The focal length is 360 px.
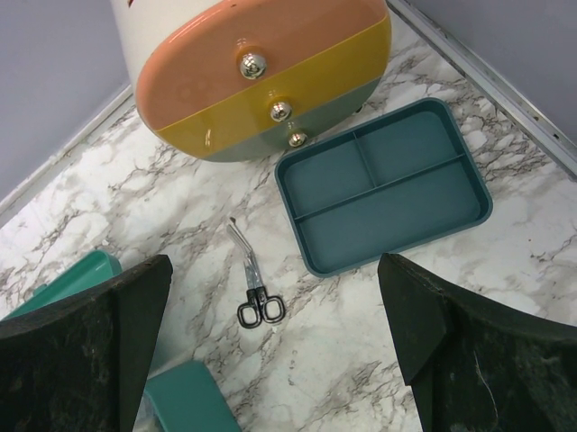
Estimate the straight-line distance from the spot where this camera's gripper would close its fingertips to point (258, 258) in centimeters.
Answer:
31.5

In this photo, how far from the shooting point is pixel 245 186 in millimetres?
477

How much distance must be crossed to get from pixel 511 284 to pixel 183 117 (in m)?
0.382

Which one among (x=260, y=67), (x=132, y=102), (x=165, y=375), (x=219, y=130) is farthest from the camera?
(x=132, y=102)

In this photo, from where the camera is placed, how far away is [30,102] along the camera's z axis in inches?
18.90

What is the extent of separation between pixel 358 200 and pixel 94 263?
33.3cm

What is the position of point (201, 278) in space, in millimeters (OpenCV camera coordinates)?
(-119, 82, 475)

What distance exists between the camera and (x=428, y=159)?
16.66 inches

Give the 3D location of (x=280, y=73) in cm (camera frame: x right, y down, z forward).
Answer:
(-0.8, -11.9, 29.2)

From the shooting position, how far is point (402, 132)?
434 millimetres

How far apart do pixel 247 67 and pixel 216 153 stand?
0.479ft

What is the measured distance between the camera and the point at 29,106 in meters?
0.484

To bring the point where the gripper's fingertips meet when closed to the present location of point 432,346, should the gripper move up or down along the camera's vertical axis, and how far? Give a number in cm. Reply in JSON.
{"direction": "down", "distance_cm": 1.7}

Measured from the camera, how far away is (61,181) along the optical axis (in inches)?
21.76

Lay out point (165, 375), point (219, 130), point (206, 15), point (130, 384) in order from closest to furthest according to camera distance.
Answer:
1. point (130, 384)
2. point (206, 15)
3. point (219, 130)
4. point (165, 375)

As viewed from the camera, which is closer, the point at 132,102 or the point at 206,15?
the point at 206,15

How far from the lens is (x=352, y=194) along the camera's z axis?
1.443 feet

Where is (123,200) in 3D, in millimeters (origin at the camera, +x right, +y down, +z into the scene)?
(-245, -26, 520)

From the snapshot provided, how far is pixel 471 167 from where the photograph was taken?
39.0 centimetres

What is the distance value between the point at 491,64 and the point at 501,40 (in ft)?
0.143

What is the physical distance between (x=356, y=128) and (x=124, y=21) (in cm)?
26.1

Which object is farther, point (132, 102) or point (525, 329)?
point (132, 102)

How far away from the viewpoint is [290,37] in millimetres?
257

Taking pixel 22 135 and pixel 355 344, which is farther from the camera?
pixel 22 135

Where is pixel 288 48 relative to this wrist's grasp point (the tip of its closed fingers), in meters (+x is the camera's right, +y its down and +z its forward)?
(0.006, -0.147, 0.118)

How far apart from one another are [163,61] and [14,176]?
481 mm

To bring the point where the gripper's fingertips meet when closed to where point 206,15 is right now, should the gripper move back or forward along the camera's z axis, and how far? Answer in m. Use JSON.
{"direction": "forward", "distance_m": 0.074}
